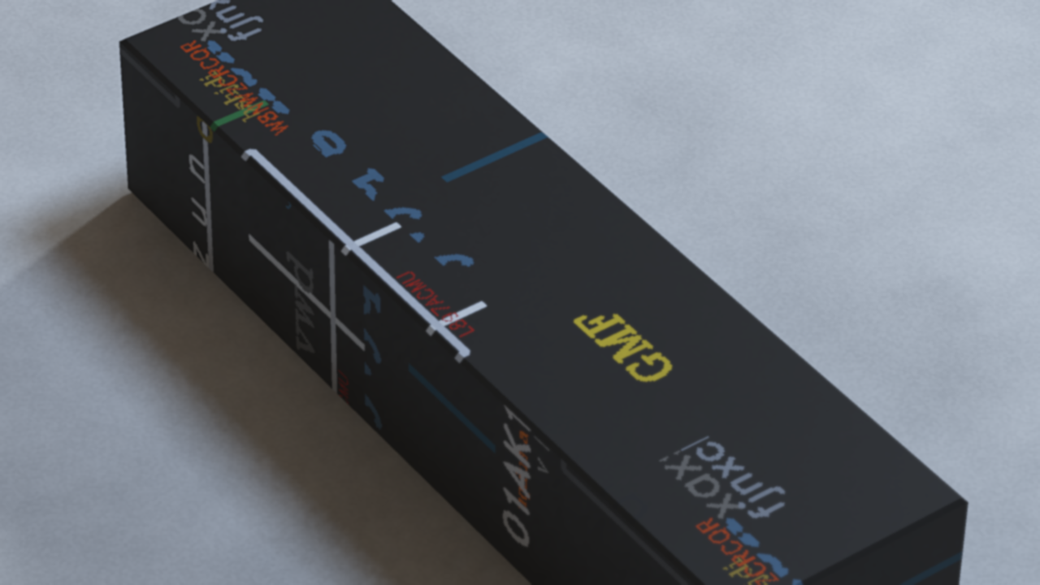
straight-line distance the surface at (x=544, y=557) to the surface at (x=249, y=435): 6.2 centimeters.
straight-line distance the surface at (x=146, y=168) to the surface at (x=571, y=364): 10.9 centimeters.
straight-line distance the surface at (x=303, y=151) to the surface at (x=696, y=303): 7.4 centimeters.
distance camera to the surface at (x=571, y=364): 67.9 centimeters.
